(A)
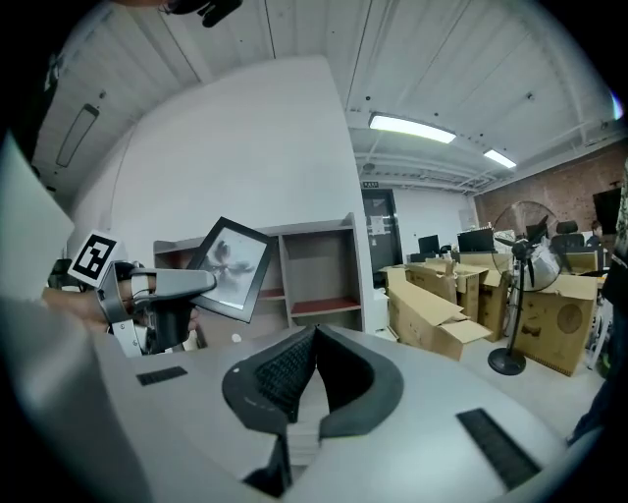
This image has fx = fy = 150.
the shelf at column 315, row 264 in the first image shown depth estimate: 24.2 inches
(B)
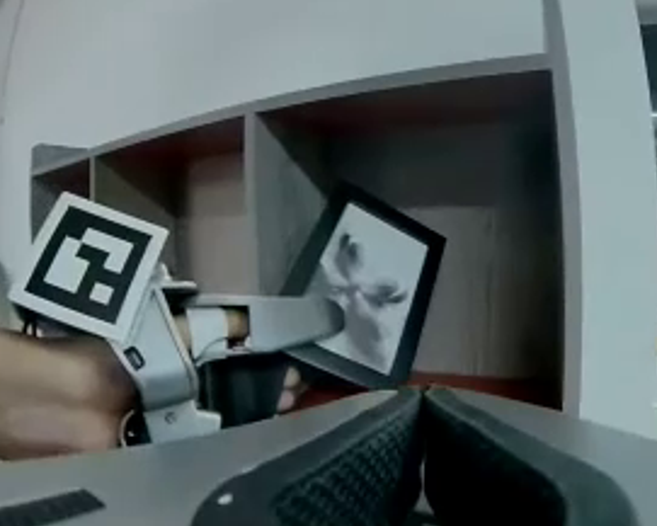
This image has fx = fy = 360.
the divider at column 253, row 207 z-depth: 12.8 inches
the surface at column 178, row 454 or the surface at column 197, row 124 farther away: the surface at column 197, row 124
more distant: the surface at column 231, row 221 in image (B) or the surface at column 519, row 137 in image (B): the surface at column 231, row 221 in image (B)
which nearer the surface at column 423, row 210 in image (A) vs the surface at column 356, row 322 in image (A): the surface at column 356, row 322 in image (A)
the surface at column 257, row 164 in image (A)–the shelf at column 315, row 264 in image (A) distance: 21.7 inches
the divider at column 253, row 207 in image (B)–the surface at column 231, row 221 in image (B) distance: 8.1 inches
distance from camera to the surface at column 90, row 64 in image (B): 29.4 inches
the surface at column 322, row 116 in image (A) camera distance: 25.5 inches
